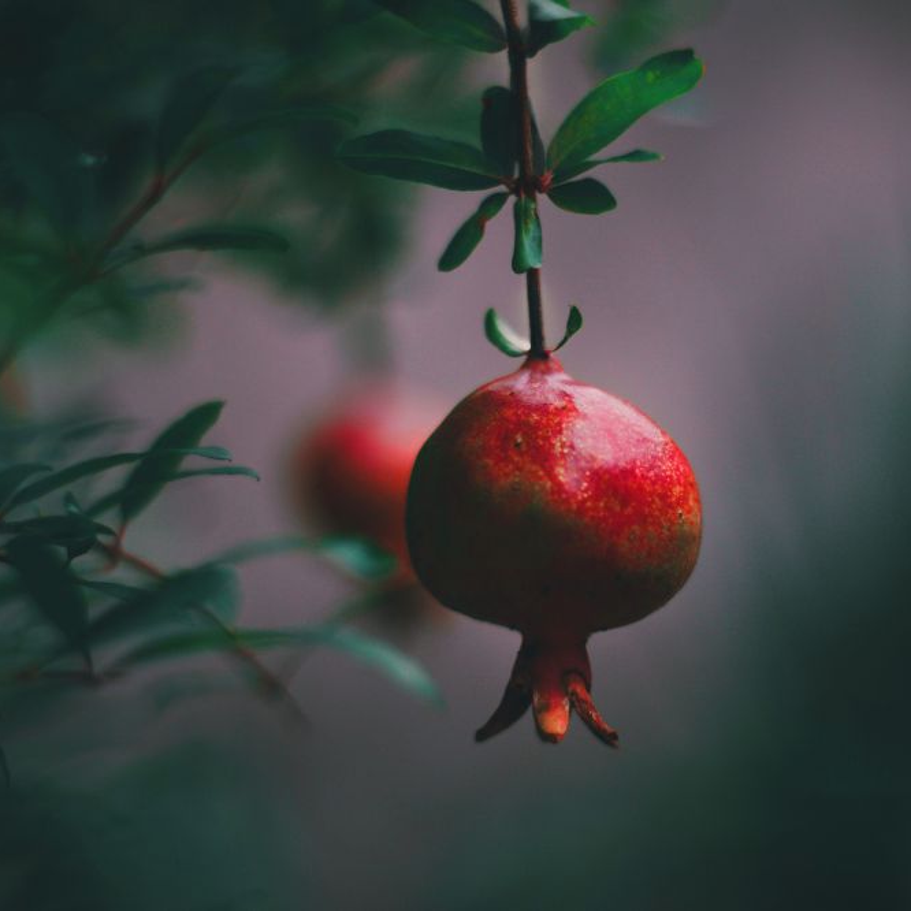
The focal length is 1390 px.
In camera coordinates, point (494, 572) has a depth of 14 inches.
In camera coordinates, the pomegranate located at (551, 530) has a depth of 14 inches.
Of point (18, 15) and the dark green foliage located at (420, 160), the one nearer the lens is the dark green foliage located at (420, 160).
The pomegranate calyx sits 15 inches from the camera.
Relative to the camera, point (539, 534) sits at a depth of 14 inches.
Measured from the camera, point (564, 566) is 14 inches away.
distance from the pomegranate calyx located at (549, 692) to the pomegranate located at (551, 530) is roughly 2 inches
